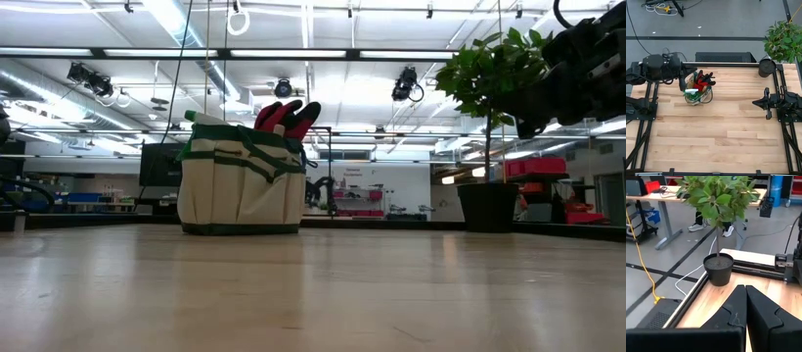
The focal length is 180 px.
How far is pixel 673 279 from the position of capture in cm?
214.7

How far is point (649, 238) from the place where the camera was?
123.05 inches

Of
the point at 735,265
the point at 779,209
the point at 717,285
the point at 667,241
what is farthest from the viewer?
the point at 779,209

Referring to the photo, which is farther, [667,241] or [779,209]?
[779,209]

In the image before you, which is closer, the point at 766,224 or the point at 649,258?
the point at 649,258

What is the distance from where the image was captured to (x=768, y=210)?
2123 mm

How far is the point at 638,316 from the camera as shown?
1725 mm

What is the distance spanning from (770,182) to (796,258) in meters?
4.092

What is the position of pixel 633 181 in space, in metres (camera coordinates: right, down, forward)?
(-1.002, -1.037, 2.293)

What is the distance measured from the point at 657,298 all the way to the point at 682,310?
1389mm

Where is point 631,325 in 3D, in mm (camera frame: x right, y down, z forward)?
(-735, 550, 1642)

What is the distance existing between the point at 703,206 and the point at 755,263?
0.388m

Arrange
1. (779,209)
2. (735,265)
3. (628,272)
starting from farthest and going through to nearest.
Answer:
1. (779,209)
2. (628,272)
3. (735,265)

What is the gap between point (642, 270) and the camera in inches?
92.47

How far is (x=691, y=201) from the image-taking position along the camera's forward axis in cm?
51.6

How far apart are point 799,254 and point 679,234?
2875mm

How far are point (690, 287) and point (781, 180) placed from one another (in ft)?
11.263

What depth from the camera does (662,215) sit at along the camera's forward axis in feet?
9.267

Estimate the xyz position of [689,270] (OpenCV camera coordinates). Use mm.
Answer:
(-300, 86, 2269)

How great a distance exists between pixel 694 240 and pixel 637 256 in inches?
35.01

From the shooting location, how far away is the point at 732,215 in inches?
20.83

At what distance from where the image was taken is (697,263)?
2.385m

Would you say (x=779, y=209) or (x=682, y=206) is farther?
(x=682, y=206)
